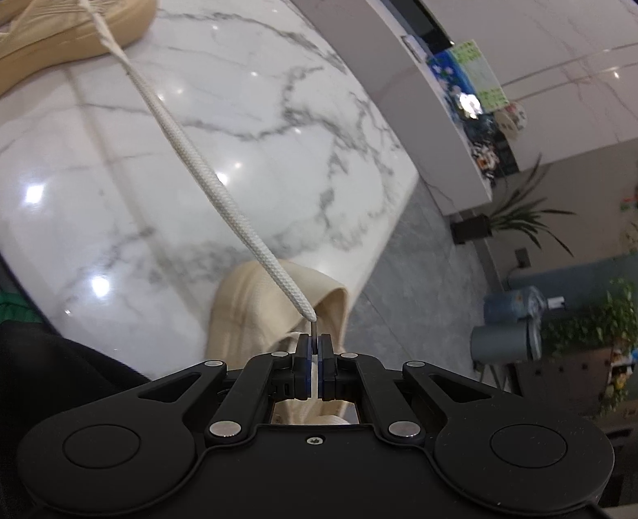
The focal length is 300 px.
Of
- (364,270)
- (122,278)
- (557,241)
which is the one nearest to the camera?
(122,278)

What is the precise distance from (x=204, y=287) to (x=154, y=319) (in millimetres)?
52

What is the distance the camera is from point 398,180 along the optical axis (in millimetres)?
509

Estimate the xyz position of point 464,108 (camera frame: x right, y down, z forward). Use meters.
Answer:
(0.717, -0.745, 1.250)

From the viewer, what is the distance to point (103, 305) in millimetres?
184

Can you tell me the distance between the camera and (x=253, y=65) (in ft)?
1.10

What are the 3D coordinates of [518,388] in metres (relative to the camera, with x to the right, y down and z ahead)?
(1.831, 1.158, 2.177)

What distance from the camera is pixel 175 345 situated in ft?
0.71

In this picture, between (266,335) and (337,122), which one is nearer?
(266,335)

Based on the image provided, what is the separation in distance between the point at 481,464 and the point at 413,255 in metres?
1.29

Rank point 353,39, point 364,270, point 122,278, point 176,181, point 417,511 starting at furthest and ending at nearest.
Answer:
point 353,39 > point 364,270 > point 176,181 > point 122,278 > point 417,511

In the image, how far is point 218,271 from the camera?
0.26 m

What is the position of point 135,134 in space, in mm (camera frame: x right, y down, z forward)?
(-164, -113, 221)

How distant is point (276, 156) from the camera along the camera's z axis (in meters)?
0.33

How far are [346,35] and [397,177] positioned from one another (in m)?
1.15

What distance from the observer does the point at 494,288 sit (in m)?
1.93

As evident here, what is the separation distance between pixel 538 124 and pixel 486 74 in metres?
0.38

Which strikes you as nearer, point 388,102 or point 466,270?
point 388,102

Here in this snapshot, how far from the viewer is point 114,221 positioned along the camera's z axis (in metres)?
0.20

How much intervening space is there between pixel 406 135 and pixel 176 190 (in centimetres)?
140.1

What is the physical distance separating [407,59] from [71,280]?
1463mm

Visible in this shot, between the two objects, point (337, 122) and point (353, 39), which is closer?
point (337, 122)

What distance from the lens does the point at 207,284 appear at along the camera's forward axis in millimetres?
248
